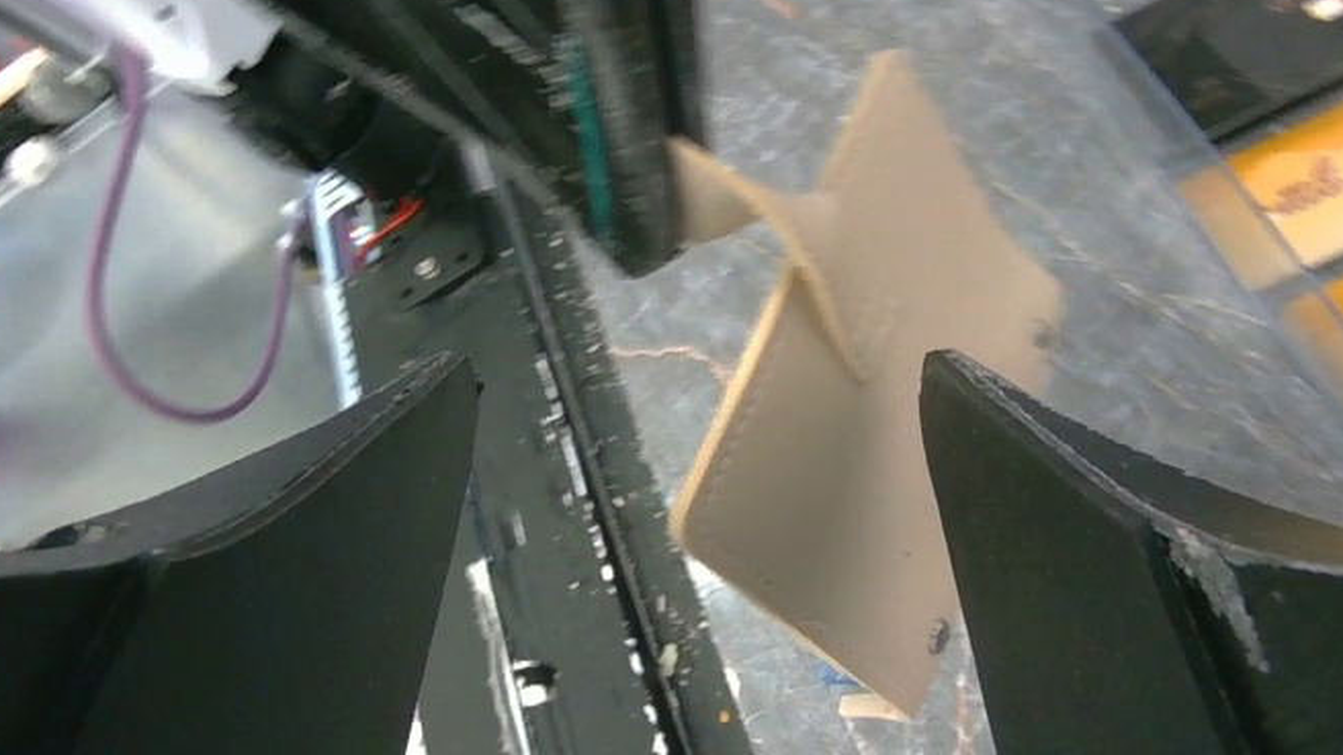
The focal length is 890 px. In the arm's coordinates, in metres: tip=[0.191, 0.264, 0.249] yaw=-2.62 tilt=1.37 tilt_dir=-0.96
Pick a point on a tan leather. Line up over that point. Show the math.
Tan leather: at (905, 283)
Going straight down, the gripper lands at: (940, 565)
Gap right in the image ≈ 0.033 m, after correcting for the viewing angle (in raw pixels, the point is left of the landing spot)
Gap up in the image ≈ 0.021 m
Image right, in the arm's axes = (cos(yaw), sin(yaw)) = (cos(-2.62), sin(-2.62)) = (-0.867, -0.498)
Image up, in the arm's axes = (-sin(yaw), cos(yaw)) = (0.498, -0.867)
Move = gap right × image right + gap up × image up = 0.033 × (-0.867, -0.498) + 0.021 × (0.498, -0.867) = (-0.018, -0.035) m
Target = tip + move = (0.191, 0.264) + (-0.018, -0.035) = (0.173, 0.229) m
Distance to move = √((-0.018)² + (-0.035)²) = 0.039 m
Lined up before moving (within 0.02 m)? 0.039 ≥ 0.02, so no
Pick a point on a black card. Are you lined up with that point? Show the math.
Black card: at (1262, 33)
Going straight down, the gripper lands at: (940, 565)
Gap right in the image ≈ 0.153 m
Gap up in the image ≈ 0.186 m
Image right, in the arm's axes = (cos(yaw), sin(yaw)) = (cos(-2.62), sin(-2.62)) = (-0.867, -0.498)
Image up, in the arm's axes = (-sin(yaw), cos(yaw)) = (0.498, -0.867)
Move = gap right × image right + gap up × image up = 0.153 × (-0.867, -0.498) + 0.186 × (0.498, -0.867) = (-0.040, -0.237) m
Target = tip + move = (0.191, 0.264) + (-0.040, -0.237) = (0.151, 0.027) m
Distance to move = √((-0.040)² + (-0.237)²) = 0.240 m
Lined up (within 0.02 m)? 0.240 ≥ 0.02, so no
